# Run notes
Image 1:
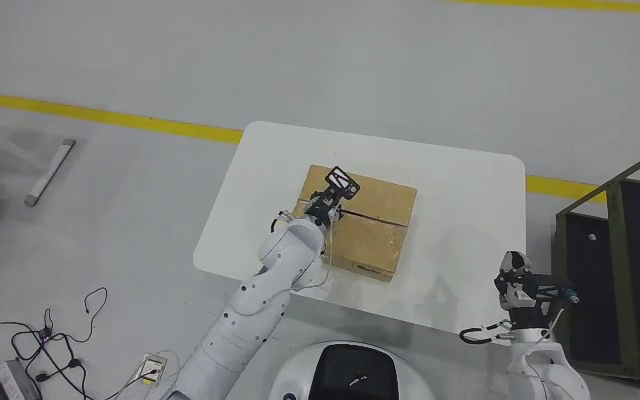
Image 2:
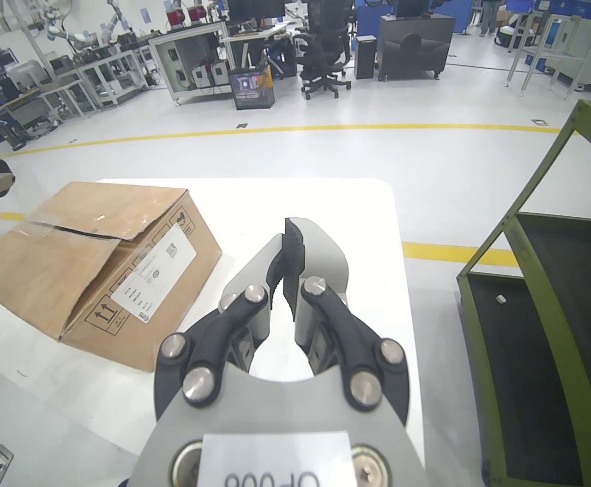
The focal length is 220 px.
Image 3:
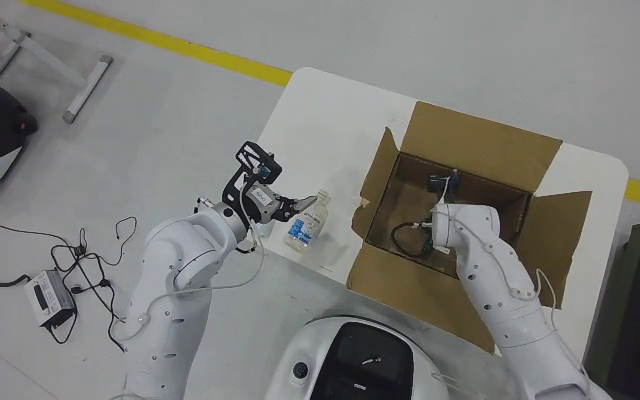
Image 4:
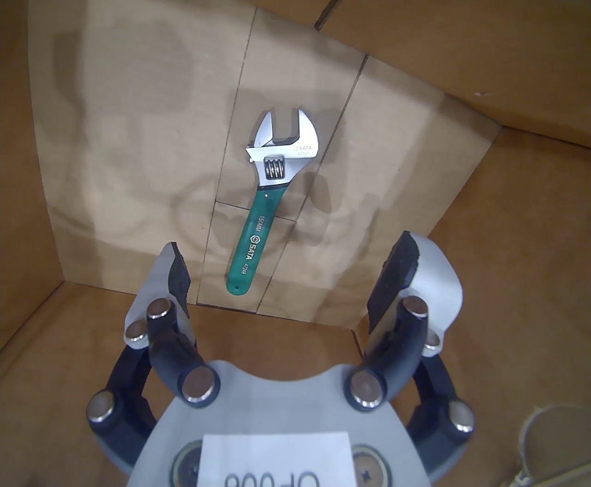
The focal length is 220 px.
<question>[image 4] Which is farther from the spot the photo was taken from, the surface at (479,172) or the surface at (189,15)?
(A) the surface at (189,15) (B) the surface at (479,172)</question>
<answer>B</answer>
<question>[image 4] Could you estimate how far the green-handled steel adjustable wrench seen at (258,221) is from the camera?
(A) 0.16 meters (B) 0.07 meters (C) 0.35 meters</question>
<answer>A</answer>
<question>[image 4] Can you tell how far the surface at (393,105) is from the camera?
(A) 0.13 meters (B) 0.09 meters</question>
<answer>A</answer>
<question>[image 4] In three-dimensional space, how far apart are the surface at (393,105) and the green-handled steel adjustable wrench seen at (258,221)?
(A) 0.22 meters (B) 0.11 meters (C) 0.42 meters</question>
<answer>B</answer>
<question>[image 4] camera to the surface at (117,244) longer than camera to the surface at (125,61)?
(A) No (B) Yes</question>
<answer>B</answer>
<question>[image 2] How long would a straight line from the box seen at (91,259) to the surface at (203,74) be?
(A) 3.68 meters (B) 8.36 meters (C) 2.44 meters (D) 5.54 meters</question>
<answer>A</answer>
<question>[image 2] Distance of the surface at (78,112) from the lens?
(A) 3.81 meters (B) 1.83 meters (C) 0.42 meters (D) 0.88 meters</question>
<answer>A</answer>
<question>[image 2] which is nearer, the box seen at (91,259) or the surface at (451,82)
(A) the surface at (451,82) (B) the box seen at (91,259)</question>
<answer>B</answer>
